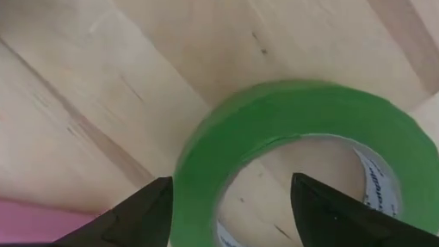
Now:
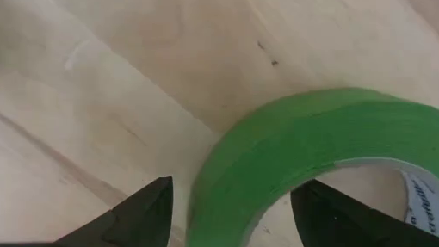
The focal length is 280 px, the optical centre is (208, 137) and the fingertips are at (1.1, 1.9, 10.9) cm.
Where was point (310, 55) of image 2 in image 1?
[295, 49]
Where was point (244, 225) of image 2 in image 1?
[219, 183]
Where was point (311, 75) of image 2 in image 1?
[294, 66]
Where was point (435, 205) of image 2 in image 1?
[383, 188]
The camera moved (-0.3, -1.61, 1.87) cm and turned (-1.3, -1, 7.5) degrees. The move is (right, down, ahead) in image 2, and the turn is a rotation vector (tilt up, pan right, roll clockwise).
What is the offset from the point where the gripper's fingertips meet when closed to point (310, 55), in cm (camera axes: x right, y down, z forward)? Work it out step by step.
Match in image 1: (295, 49)
Lens distortion: small
Corrected for the turn = (295, 49) rotated by (1.3, 1, -7.5) degrees = (288, 30)
Disparity in y = 30 − 55 = -25 px
Pixels from centre = 30 − 137 = -107 px
Depth = (focal length × move down − pixels from centre × move ahead) ÷ disparity = (280 × (-1.61) − (-107) × 1.87) ÷ (-25) = (-450.8 − (-200.09)) ÷ (-25) = -250.71 ÷ (-25) = 10.0 cm
Right of the camera = (x − centre x) × depth ÷ focal length = (310 − 208) × 10.0 ÷ 280 = 3.6 cm
Down from the camera = (y − centre y) × depth ÷ focal length = (55 − 137) × 10.0 ÷ 280 = -2.9 cm
From the fingertips = (right, down, depth) − fingertips = (3.6, -2.9, 10.0) − (1.1, 1.9, 10.9) = (2.5, -4.8, -0.9) cm
Between the fingers? no
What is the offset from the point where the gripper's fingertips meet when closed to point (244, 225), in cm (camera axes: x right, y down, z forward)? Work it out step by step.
Match in image 1: (219, 183)
Lens distortion: small
Corrected for the turn = (219, 183) rotated by (1.3, 1, -7.5) degrees = (229, 174)
Disparity in y = 174 − 225 = -51 px
Pixels from centre = 174 − 137 = 37 px
Depth = (focal length × move down − pixels from centre × move ahead) ÷ disparity = (280 × (-1.61) − 37 × 1.87) ÷ (-51) = (-450.8 − 69.19) ÷ (-51) = -519.99 ÷ (-51) = 10.2 cm
Right of the camera = (x − centre x) × depth ÷ focal length = (244 − 208) × 10.2 ÷ 280 = 1.3 cm
Down from the camera = (y − centre y) × depth ÷ focal length = (225 − 137) × 10.2 ÷ 280 = 3.2 cm
From the fingertips = (right, down, depth) − fingertips = (1.3, 3.2, 10.2) − (1.1, 1.9, 10.9) = (0.2, 1.3, -0.7) cm
Between the fingers? maybe
